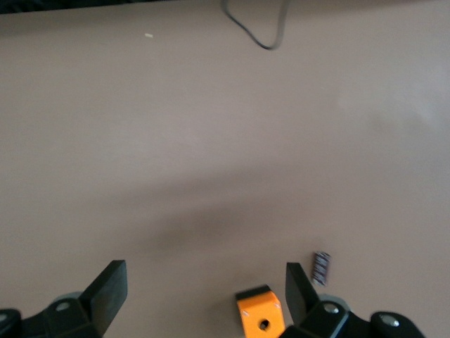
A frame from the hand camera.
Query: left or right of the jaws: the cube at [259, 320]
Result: Right
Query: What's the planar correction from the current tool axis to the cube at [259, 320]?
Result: Right by 73 millimetres, down by 249 millimetres
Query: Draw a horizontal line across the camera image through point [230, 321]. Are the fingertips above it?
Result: Yes
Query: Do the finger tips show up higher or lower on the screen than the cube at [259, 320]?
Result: Higher
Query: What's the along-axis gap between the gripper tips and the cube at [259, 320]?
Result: 299 millimetres
